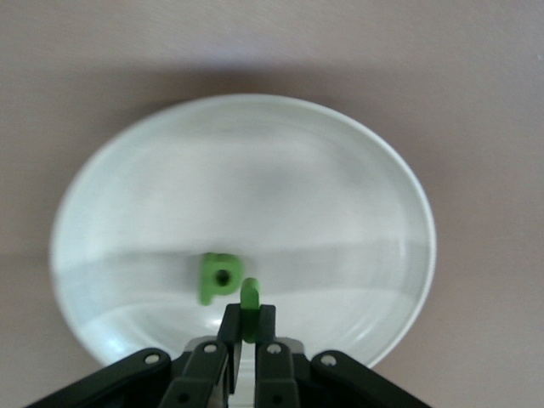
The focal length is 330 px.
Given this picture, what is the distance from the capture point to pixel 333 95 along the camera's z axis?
0.536 ft

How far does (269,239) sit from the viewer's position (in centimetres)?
18.8

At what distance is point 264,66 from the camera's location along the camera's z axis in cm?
15.6

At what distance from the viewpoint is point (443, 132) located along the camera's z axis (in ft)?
0.57

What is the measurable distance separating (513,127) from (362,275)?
11.7 cm

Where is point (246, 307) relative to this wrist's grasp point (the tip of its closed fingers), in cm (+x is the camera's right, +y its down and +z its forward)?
(-0.2, -1.3, -1.3)

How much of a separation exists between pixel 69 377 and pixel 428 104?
285mm

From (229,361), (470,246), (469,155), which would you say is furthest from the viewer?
(470,246)

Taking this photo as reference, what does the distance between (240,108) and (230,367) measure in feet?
0.35

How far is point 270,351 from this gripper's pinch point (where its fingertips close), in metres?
0.05

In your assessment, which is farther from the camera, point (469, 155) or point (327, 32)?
point (469, 155)

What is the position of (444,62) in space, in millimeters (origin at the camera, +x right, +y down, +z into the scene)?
(84, -71, 161)

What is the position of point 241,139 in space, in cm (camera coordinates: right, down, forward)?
(-1.6, -3.2, 16.2)

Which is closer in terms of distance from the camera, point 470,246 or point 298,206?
point 298,206

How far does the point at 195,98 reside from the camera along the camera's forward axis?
0.16m

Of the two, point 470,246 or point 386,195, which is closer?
point 386,195

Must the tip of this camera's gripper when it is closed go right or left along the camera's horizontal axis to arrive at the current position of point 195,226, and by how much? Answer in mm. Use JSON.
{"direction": "left", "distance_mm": 33}

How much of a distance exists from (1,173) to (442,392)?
1.096 feet

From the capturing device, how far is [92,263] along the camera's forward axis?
173 mm

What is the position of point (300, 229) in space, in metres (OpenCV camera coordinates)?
(0.015, 0.014, 0.187)

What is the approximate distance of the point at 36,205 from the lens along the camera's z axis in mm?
174

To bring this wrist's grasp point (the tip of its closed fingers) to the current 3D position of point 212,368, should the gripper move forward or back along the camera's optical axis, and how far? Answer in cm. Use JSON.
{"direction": "back", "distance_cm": 5.7}

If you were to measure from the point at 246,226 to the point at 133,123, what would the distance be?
0.08m

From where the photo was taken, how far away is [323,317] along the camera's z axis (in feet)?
0.69

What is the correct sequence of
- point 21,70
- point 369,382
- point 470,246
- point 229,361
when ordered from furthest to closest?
point 470,246, point 21,70, point 229,361, point 369,382

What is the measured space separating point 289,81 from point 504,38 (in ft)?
0.35

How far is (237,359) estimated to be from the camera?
5.49 inches
